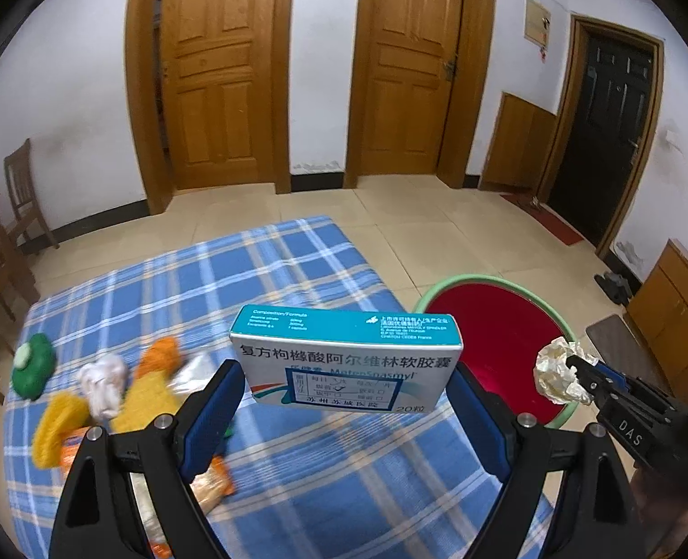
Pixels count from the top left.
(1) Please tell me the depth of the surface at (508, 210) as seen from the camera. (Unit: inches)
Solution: 72.7 inches from the camera.
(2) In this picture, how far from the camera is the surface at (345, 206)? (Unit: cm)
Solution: Its depth is about 162.2 centimeters.
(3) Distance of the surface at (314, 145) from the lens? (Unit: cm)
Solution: 156.3 centimeters.
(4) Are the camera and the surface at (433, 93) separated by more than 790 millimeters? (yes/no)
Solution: Yes.
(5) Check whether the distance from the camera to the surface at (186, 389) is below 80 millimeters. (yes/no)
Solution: No.
